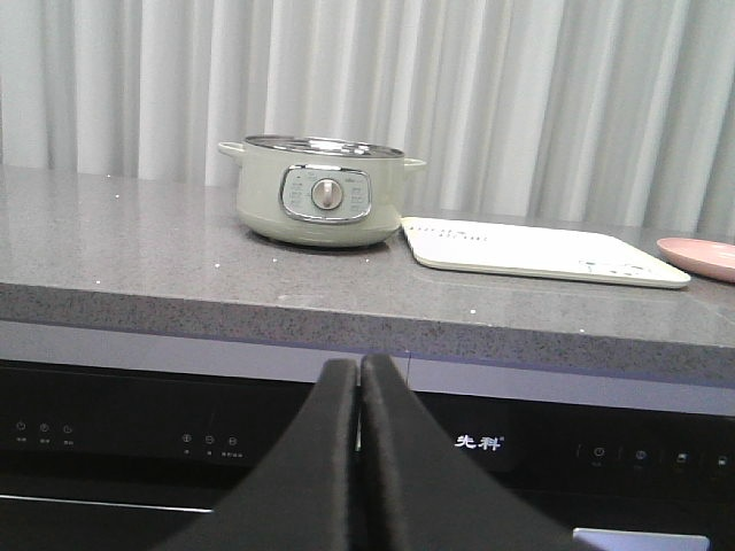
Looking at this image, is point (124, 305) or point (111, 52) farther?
point (111, 52)

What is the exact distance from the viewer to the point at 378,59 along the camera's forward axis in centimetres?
115.5

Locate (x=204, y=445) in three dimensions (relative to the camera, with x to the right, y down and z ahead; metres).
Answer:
(-0.163, 0.211, 0.624)

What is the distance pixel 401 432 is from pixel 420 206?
1.160m

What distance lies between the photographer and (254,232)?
0.834 m

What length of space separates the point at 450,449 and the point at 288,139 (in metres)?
0.871

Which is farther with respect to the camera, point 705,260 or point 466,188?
point 466,188

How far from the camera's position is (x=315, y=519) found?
64 millimetres

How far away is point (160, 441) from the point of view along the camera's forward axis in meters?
0.620

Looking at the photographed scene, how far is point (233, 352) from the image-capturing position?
594 millimetres

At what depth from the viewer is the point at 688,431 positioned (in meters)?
0.629

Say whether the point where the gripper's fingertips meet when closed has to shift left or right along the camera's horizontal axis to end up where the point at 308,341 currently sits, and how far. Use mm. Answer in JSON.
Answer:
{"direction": "left", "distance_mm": 48}

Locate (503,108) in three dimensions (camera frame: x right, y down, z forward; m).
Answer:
(0.308, -0.299, 1.182)

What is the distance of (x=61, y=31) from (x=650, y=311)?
1162 millimetres

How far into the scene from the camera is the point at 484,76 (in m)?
1.149

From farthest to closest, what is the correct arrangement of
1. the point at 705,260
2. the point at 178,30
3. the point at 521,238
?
the point at 178,30 → the point at 521,238 → the point at 705,260

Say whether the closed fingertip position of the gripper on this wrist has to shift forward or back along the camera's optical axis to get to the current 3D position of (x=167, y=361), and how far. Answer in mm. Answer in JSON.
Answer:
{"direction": "forward", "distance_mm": 473}

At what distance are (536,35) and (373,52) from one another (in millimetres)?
320

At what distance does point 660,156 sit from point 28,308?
3.897ft

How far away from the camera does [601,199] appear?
1.227m

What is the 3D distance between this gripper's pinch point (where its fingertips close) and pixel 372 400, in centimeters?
2.5

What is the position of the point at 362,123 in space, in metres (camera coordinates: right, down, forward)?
(0.016, -0.268, 1.181)

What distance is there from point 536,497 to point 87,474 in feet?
1.637

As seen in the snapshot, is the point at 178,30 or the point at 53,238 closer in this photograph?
the point at 53,238

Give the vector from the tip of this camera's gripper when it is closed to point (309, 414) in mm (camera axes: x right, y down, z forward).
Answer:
(-7, -4, -30)

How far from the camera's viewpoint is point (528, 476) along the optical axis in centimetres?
64.2

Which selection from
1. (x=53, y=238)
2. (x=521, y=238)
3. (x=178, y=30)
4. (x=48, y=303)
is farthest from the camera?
(x=178, y=30)
